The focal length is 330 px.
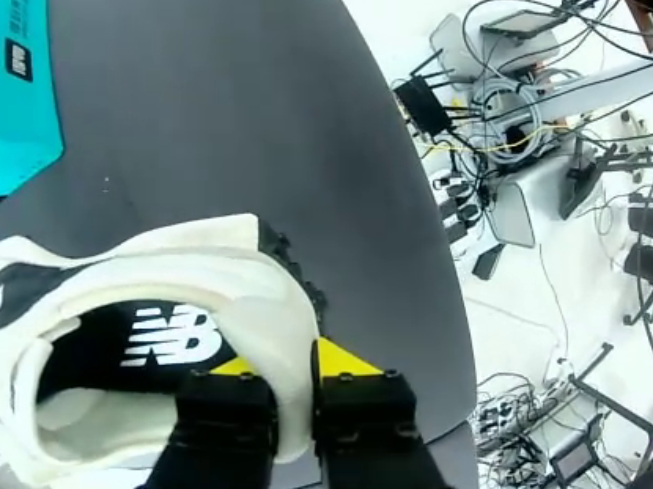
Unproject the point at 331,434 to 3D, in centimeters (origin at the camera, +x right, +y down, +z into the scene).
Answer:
(0.2, 4.6, 7.1)

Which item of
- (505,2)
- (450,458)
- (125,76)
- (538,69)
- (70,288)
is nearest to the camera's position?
(70,288)

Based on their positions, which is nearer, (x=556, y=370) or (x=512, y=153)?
(x=512, y=153)

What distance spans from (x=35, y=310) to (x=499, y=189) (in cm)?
111.3

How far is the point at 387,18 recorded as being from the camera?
3.420 ft

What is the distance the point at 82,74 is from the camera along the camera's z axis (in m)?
0.302

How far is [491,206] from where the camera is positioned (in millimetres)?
1032

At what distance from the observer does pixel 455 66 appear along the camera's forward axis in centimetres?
90.0

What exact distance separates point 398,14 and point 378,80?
1.011 meters

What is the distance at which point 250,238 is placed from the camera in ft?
0.491

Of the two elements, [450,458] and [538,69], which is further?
[538,69]

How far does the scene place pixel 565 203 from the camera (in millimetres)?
884

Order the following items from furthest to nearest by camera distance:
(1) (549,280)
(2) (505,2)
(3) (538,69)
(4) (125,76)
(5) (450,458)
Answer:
(1) (549,280) → (3) (538,69) → (2) (505,2) → (5) (450,458) → (4) (125,76)

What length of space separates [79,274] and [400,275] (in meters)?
0.342

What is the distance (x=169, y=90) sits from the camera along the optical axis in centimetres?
32.3

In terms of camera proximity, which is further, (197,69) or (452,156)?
(452,156)

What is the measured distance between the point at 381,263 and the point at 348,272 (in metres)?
0.040

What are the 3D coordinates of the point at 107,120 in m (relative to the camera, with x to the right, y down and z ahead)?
(-0.263, -0.149, 0.317)

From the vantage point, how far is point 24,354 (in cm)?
7.1

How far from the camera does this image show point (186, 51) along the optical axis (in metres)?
0.319

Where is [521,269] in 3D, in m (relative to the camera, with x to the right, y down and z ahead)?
(0.848, 0.119, 1.258)

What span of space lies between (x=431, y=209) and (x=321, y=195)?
133mm

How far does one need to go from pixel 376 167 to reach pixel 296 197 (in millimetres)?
97
